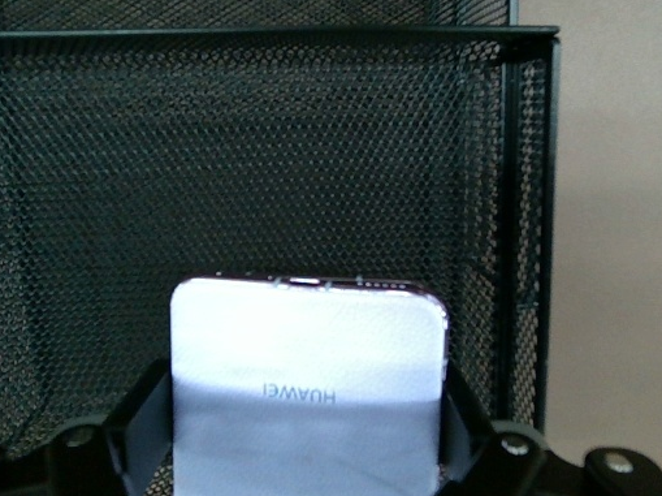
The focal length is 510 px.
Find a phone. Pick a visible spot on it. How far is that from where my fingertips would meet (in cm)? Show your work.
Where the fingertips would meet: at (310, 380), depth ≈ 16.4 cm
Phone: at (310, 378), depth ≈ 13.5 cm
Forward = object depth - fingertip depth = 13.5 - 16.4 = -2.9 cm
Right of the fingertips ≈ 0.2 cm
Down from the fingertips ≈ -1.1 cm
Distance = √(forward² + right² + down²) = √((-2.9)² + 0.2² + (-1.1)²) = 3.1 cm
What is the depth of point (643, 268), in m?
0.32
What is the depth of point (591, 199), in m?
0.31
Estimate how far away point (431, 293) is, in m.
0.13
